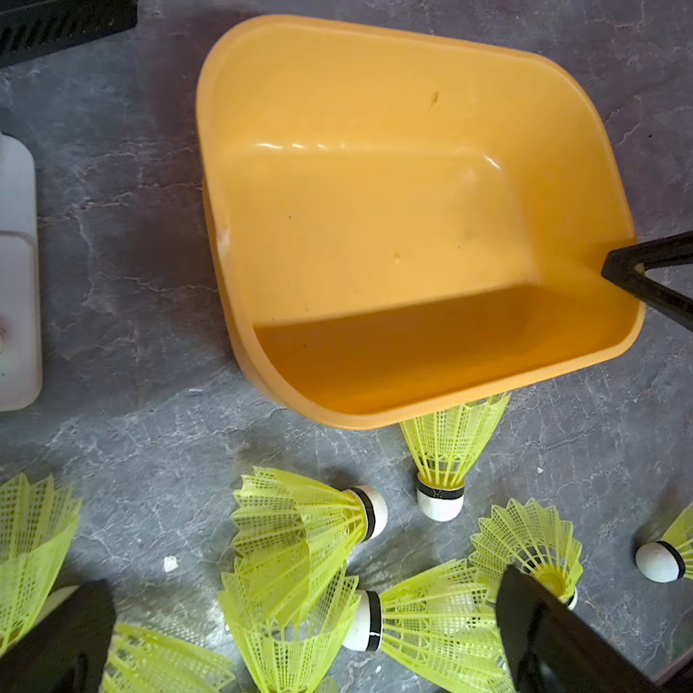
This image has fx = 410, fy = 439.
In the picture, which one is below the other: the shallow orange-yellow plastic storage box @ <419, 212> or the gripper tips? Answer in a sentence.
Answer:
In the picture, the gripper tips are below the shallow orange-yellow plastic storage box @ <419, 212>.
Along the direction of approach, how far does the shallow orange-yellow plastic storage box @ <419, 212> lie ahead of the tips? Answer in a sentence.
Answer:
Moving straight along its axis, the tool tip reaches the level of the shallow orange-yellow plastic storage box @ <419, 212> after 0.211 m.
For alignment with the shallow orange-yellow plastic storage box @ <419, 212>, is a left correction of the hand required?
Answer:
No.
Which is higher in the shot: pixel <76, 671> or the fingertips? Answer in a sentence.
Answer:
The fingertips are higher in the shot.
